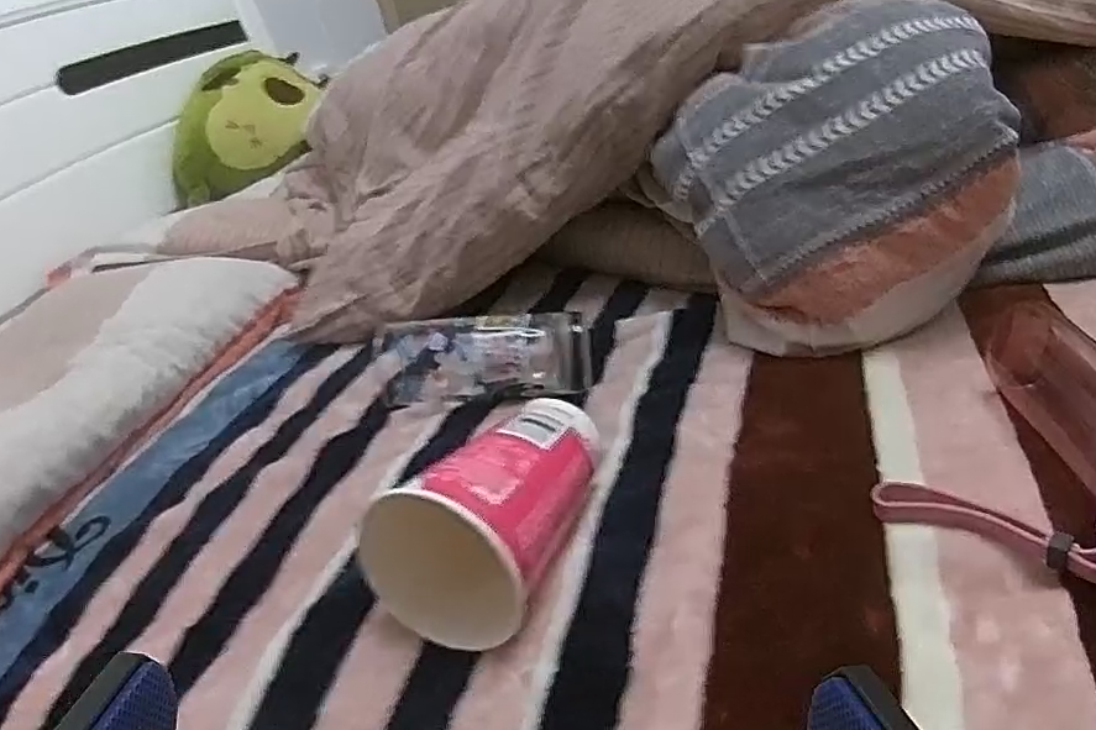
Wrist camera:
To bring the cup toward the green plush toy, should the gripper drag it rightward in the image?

No.

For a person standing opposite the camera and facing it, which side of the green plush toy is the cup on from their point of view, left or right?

Left.

